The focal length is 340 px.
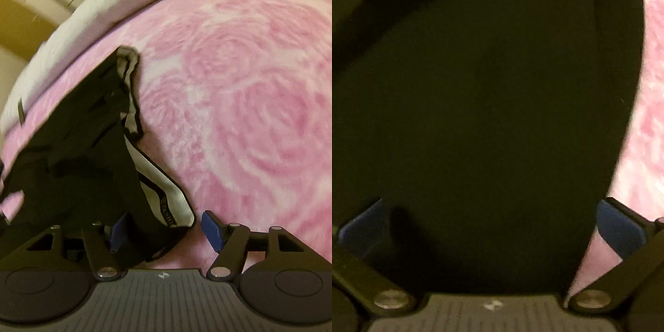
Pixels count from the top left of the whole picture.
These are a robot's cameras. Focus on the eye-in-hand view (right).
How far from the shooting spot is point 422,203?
184mm

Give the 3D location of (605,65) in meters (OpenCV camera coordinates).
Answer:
(0.070, -0.064, 0.208)

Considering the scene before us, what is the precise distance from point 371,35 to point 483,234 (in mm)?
145

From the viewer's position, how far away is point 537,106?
199mm

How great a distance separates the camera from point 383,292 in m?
0.067

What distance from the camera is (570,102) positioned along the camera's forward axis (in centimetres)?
20.1

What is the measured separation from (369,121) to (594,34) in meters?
0.155

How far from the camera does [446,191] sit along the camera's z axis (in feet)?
0.611

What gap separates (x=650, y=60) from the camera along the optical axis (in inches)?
8.75

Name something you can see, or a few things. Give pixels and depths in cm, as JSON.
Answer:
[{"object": "black trousers", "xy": [418, 81], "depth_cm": 20.0}]

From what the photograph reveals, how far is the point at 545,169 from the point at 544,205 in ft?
0.065

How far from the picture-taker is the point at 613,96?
8.05 inches

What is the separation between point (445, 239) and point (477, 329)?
125 mm

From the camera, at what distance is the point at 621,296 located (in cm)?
6.5

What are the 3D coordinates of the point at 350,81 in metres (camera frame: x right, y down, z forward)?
(-0.094, -0.051, 0.200)
